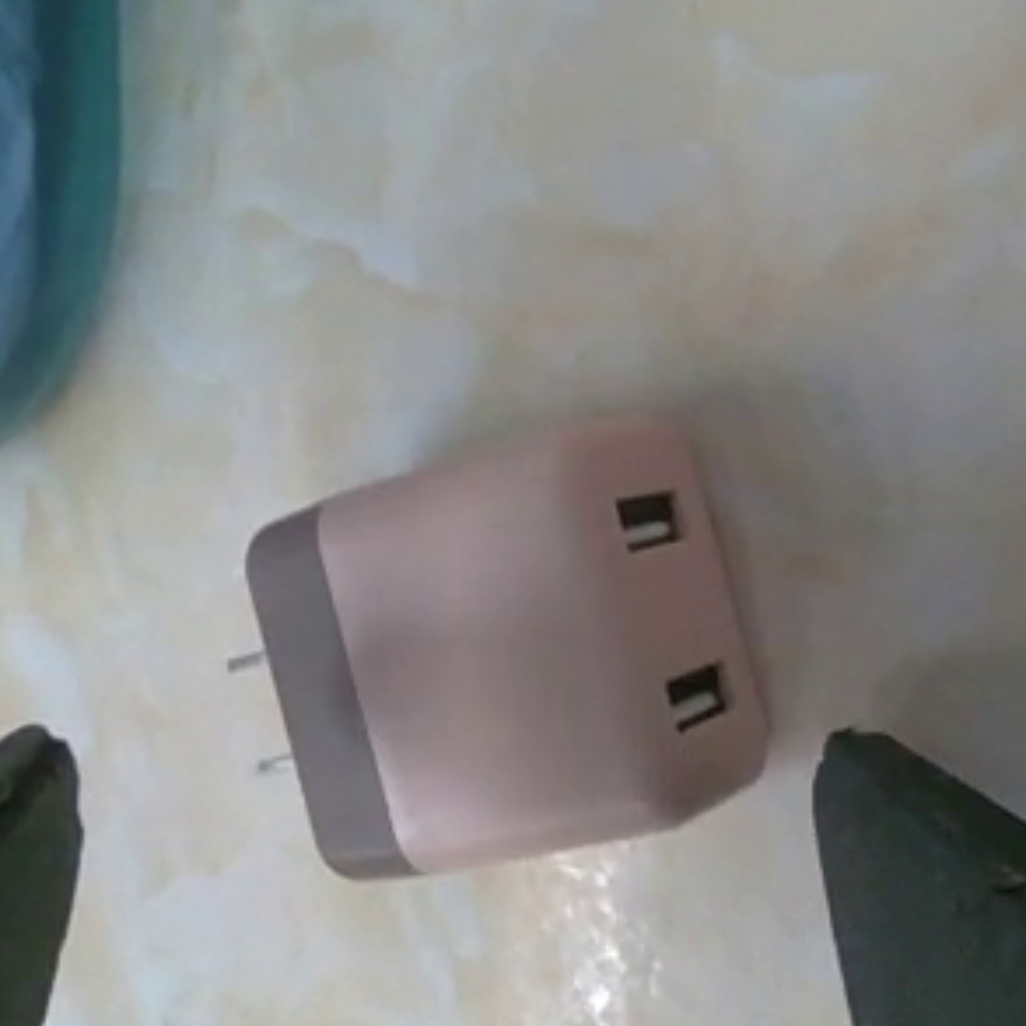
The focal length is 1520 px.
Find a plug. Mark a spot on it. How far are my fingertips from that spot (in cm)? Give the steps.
Where the fingertips would meet: pixel (457, 752), depth ≈ 14.9 cm
Plug: pixel (491, 600), depth ≈ 14.8 cm
Ahead = object depth − fingertip depth = 14.8 − 14.9 = -0.1 cm
Right of the fingertips ≈ 0.3 cm
Down from the fingertips ≈ -1.5 cm
Straight-line distance = √(ahead² + right² + down²) = √((-0.1)² + 0.3² + (-1.5)²) = 1.5 cm
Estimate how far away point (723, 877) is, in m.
0.167
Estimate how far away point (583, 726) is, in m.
0.144
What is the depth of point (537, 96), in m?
0.168
